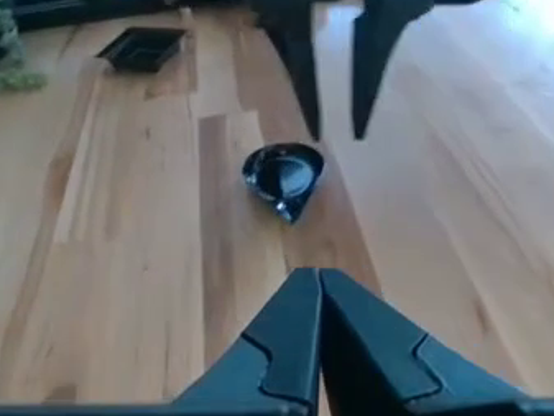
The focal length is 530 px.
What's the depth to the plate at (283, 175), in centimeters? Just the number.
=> 32.4
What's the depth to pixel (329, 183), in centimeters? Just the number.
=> 32.5
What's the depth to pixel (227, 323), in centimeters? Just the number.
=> 25.5
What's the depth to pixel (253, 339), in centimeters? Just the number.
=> 7.3
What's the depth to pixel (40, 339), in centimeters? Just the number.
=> 25.7
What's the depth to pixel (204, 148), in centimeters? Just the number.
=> 36.4
